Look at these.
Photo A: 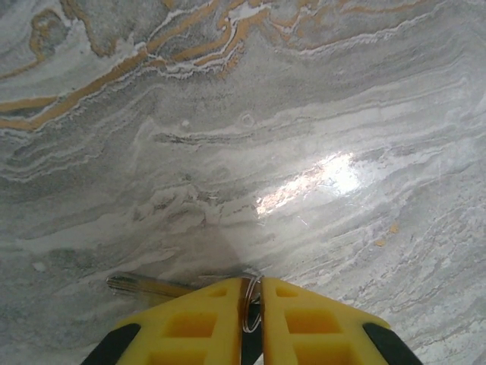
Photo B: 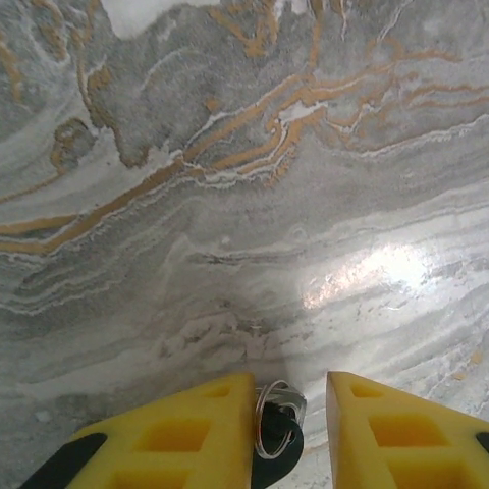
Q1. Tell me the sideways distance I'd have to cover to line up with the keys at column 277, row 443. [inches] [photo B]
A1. 0.1 to the left

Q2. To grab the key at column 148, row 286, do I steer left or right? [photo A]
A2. left

